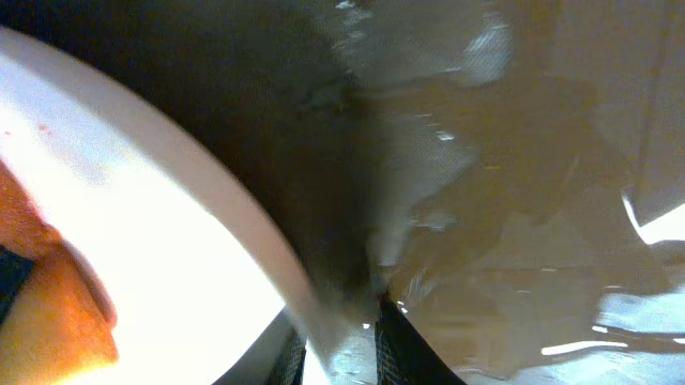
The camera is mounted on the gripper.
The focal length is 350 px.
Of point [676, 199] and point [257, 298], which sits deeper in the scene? point [257, 298]
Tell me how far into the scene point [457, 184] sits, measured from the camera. ~70 millimeters
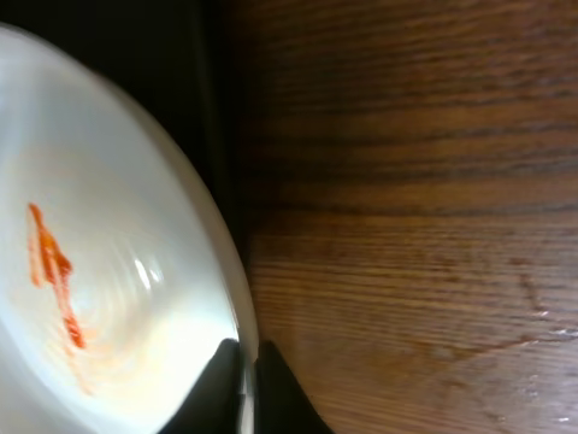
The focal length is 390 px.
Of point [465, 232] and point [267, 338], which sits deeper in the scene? point [267, 338]
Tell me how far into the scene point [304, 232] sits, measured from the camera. ~123 millimeters
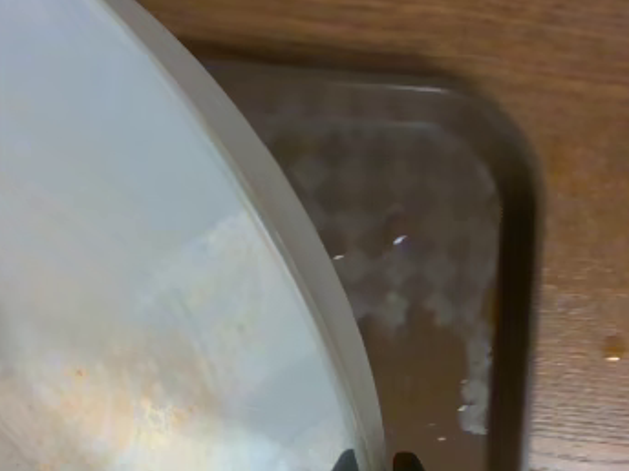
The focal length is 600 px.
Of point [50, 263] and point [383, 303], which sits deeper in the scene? point [383, 303]
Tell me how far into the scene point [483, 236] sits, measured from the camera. ~237 millimeters
